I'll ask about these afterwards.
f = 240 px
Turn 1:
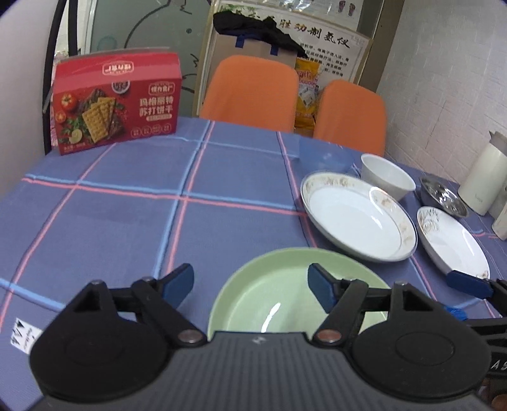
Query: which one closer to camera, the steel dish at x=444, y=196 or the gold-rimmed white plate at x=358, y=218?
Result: the gold-rimmed white plate
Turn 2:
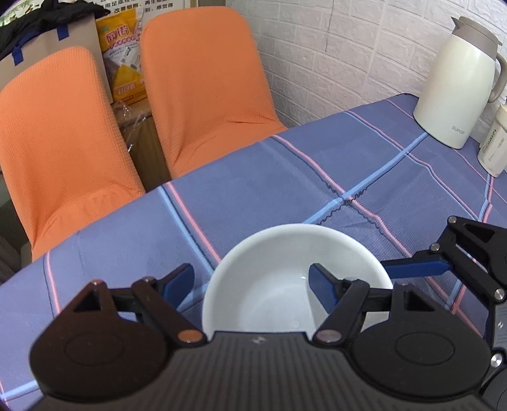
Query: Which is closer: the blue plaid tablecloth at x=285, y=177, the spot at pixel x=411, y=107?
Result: the blue plaid tablecloth at x=285, y=177
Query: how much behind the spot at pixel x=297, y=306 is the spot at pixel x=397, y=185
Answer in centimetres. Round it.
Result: 10 cm
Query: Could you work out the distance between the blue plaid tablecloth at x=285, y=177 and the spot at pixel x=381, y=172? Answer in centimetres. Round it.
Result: 13 cm
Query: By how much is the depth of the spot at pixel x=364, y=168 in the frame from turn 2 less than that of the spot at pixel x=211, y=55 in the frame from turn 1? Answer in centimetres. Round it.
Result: 73 cm
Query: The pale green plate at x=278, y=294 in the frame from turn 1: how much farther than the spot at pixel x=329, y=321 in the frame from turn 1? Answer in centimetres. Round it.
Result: 12 cm
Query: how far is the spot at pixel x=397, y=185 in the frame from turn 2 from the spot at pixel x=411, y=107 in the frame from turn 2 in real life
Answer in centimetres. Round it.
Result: 30 cm
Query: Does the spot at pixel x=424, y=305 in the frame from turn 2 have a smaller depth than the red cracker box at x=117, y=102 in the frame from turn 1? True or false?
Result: true
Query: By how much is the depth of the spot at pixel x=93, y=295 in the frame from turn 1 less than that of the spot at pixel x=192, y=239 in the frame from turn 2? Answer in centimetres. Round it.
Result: 12 cm
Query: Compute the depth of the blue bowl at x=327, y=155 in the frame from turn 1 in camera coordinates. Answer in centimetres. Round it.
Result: 39 cm
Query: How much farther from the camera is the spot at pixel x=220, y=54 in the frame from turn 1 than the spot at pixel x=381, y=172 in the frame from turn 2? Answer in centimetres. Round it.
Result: 70 cm
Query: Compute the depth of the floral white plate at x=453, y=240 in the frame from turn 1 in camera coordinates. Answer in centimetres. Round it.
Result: 32 cm
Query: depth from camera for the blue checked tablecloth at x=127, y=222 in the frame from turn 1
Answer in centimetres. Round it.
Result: 22 cm
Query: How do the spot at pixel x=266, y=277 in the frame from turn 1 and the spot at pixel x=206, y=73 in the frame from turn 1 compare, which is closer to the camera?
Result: the spot at pixel x=266, y=277 in the frame from turn 1
